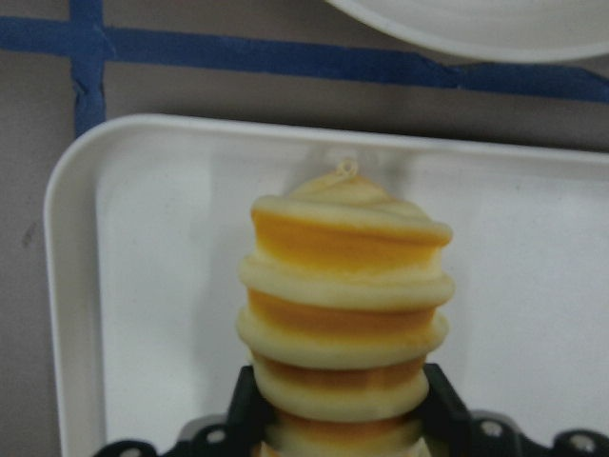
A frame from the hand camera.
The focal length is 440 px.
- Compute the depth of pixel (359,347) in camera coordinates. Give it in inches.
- About 4.6in from the camera.
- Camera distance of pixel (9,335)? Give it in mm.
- I'd say 161mm.
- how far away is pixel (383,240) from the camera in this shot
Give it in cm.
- Somewhere near 12.0cm.
